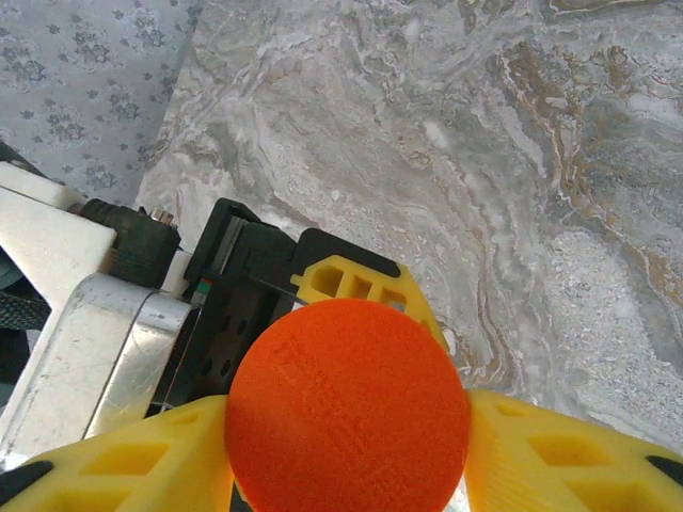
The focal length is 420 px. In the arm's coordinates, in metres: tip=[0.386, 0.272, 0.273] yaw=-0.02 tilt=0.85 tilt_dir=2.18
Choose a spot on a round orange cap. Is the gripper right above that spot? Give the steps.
Round orange cap: at (347, 410)
Going straight down, the gripper lands at: (347, 414)
Error right in the image ≈ 0.008 m
Error up in the image ≈ 0.003 m
Image right, in the arm's axes = (cos(yaw), sin(yaw)) = (cos(-0.02), sin(-0.02)) = (1.000, -0.020)
Image up, in the arm's axes = (-sin(yaw), cos(yaw)) = (0.020, 1.000)
Move = error right × image right + error up × image up = 0.008 × (1.000, -0.020) + 0.003 × (0.020, 1.000) = (0.008, 0.003) m
Goal = tip + move = (0.386, 0.272) + (0.008, 0.003) = (0.394, 0.275) m
Distance to move = √(0.008² + 0.003²) = 0.009 m
Lined up (within 0.02 m)? 0.009 < 0.02, so yes
